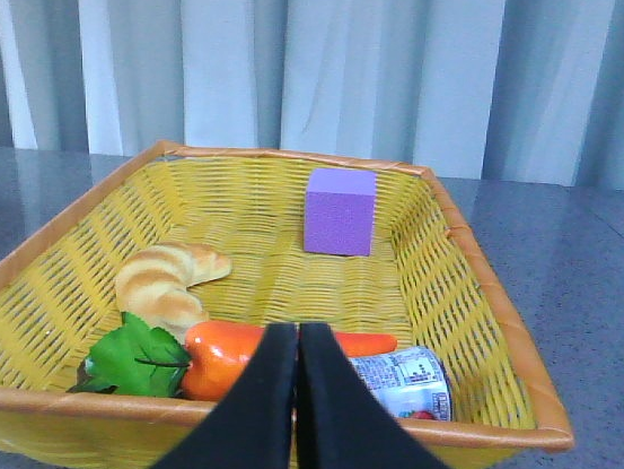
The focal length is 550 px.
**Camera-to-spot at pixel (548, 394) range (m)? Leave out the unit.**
0.244

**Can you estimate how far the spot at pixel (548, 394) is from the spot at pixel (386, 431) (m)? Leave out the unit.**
0.197

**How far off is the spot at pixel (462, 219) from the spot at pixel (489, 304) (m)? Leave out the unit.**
0.123

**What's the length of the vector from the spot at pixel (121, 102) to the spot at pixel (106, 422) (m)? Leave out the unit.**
0.555

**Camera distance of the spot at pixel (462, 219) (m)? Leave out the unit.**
0.435

